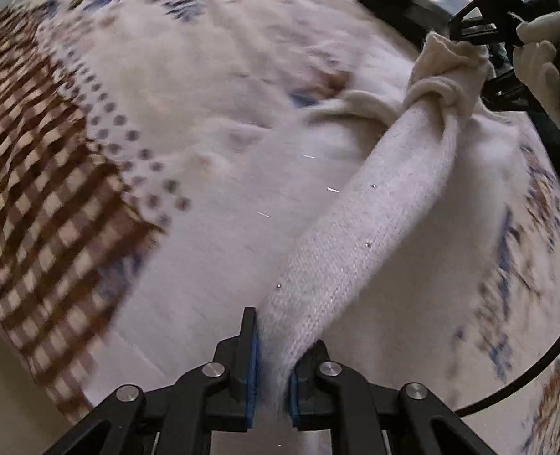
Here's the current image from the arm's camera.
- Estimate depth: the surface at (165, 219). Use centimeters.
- 21.4 centimeters, roughly.
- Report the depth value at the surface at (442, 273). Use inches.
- Around 9.7 inches.
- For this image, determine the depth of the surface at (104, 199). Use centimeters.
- Approximately 20.3 centimeters.
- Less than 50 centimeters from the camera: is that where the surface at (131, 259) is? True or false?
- true
